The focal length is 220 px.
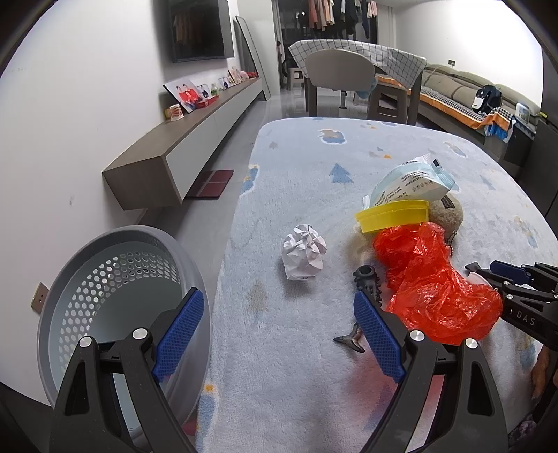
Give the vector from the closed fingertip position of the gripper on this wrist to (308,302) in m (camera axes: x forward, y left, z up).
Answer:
(0.038, -0.024, -0.022)

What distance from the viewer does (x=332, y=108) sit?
2324mm

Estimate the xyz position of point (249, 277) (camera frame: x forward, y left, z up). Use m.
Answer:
(0.189, 0.027, -0.040)

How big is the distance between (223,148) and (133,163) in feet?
3.19

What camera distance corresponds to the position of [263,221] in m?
0.24

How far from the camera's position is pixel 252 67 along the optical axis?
2398 millimetres

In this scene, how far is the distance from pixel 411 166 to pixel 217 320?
0.23m

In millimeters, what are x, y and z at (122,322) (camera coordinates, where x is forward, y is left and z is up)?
(263, 262, -150)

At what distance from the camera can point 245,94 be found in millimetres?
1602

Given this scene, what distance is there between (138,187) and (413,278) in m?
0.83

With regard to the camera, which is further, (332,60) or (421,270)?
(332,60)

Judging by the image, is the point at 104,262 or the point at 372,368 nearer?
the point at 372,368

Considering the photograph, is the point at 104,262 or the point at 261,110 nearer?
the point at 104,262

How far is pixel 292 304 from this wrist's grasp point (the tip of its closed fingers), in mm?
46

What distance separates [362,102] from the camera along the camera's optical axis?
7.802ft

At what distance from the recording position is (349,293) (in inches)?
6.73

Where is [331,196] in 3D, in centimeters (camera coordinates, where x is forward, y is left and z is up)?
(26.3, -6.5, 4.7)

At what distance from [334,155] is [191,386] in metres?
0.37

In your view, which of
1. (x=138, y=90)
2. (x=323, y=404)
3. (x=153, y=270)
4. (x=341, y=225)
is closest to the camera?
(x=323, y=404)

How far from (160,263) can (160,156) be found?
0.48 metres

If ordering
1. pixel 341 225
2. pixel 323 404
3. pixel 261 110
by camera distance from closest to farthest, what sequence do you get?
pixel 323 404 → pixel 341 225 → pixel 261 110

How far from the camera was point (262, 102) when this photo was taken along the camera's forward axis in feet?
8.70

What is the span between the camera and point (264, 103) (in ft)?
8.50

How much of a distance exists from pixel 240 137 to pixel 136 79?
3.370ft

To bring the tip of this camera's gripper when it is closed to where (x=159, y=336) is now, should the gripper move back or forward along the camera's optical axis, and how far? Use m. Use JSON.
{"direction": "back", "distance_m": 0.062}

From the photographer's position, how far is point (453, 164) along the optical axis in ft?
1.07

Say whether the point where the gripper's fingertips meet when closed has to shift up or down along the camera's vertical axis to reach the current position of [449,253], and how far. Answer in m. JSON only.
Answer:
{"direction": "up", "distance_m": 0.020}
